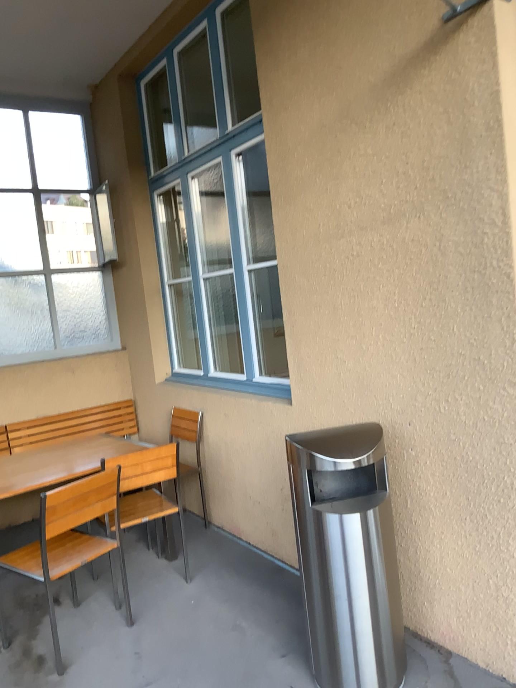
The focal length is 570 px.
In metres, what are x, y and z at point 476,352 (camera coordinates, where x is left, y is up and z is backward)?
(-0.84, -0.06, -2.19)

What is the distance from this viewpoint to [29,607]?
3.23 metres

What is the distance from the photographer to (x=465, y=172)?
2.12m

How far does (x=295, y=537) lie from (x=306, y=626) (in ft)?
1.31

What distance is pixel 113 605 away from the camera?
10.4 feet

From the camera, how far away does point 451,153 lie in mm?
2150

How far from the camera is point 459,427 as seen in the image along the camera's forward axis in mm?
2289

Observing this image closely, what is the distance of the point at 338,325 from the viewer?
281cm

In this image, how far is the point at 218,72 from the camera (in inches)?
145

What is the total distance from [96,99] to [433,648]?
472cm

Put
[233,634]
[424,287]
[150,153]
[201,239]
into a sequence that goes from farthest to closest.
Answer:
[150,153]
[201,239]
[233,634]
[424,287]

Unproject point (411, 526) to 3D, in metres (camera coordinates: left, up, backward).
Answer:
(-0.70, -0.86, -2.57)

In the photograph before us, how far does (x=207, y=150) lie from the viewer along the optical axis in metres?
3.99

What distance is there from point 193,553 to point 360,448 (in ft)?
6.63

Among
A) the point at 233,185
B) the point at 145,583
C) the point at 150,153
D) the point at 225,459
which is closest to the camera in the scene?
the point at 145,583

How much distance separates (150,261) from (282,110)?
2.11 metres

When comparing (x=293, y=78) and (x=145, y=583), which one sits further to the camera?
(x=145, y=583)

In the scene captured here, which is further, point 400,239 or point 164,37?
point 164,37

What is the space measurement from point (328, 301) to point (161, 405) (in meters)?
2.34

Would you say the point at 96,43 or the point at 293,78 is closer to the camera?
the point at 293,78

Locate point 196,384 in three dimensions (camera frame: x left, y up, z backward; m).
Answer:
(0.45, -0.35, -4.22)

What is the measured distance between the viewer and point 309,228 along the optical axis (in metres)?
2.89

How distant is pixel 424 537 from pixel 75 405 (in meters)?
3.37
